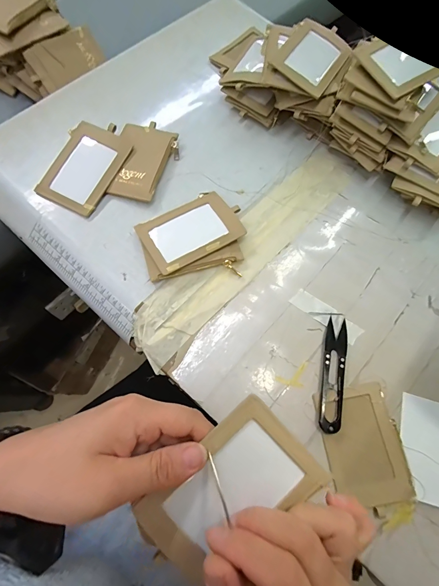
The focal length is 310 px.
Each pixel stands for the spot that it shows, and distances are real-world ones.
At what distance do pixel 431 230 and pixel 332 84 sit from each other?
22.7 cm

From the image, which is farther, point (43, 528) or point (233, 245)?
point (233, 245)

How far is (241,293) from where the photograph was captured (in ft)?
1.188

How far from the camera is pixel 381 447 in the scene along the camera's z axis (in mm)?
310

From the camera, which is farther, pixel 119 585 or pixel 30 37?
pixel 30 37

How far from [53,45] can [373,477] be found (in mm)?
663

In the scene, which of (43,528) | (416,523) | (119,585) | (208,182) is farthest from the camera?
(208,182)

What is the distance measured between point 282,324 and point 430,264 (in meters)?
0.207

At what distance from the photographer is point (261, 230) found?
388 mm

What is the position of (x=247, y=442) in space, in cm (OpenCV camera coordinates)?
(1.8, 9.5, 19.8)

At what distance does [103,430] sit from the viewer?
180mm

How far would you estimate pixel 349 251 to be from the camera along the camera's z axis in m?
0.386

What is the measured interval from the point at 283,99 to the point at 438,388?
391 mm

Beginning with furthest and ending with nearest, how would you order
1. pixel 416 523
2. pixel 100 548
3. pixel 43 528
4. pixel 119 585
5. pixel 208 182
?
pixel 208 182 > pixel 416 523 > pixel 100 548 > pixel 119 585 > pixel 43 528

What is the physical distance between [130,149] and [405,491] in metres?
0.483

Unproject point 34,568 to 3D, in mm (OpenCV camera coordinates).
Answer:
(-116, 173, 195)

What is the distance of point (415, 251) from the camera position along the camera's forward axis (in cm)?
39.3

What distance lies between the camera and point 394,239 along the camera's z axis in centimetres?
39.7

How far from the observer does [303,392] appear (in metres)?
0.334

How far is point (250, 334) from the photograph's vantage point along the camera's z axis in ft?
1.142

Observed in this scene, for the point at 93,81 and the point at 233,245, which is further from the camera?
the point at 93,81

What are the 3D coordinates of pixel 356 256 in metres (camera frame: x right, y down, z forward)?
(0.170, -0.045, 0.385)

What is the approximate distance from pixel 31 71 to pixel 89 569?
569mm
